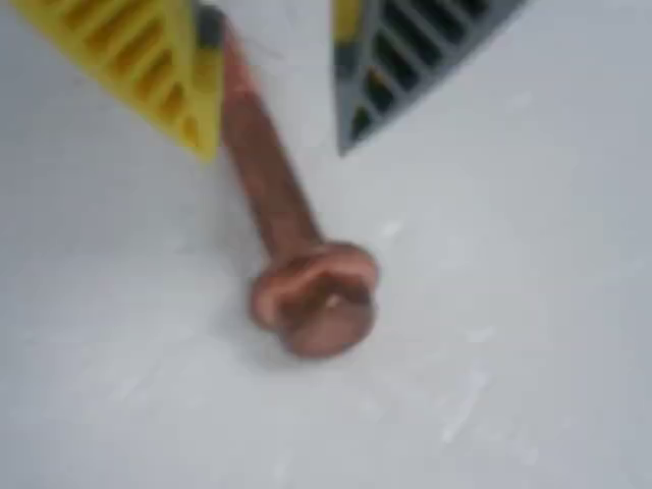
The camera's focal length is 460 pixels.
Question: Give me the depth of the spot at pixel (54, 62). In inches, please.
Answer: 5.4 in

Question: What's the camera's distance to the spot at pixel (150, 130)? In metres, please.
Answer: 0.147 m

